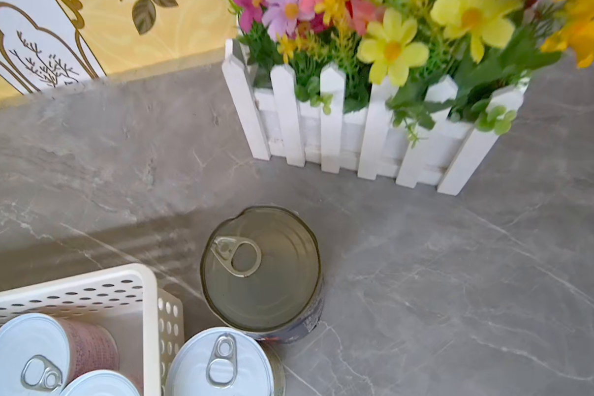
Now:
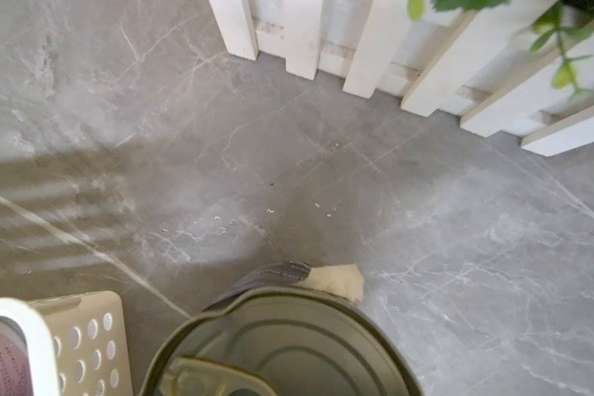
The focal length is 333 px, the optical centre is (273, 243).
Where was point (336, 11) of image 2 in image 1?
[308, 127]
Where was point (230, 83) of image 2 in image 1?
[254, 173]
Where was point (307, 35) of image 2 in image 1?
[295, 140]
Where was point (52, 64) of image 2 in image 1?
[152, 172]
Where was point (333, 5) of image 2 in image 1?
[306, 124]
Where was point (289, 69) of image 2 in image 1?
[289, 162]
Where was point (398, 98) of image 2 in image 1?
[355, 171]
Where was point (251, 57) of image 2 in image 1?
[266, 158]
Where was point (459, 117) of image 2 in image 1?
[394, 178]
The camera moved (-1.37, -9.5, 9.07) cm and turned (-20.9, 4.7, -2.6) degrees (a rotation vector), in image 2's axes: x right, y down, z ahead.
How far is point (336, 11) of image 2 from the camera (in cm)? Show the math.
Same point in image 1: (308, 127)
Lens distortion: small, but non-square pixels can throw off triangulation
Depth by eye ≈ 14.5 cm
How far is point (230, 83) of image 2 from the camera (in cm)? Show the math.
Same point in image 1: (254, 173)
Lens distortion: small, but non-square pixels can throw off triangulation
Depth by eye ≈ 20.4 cm
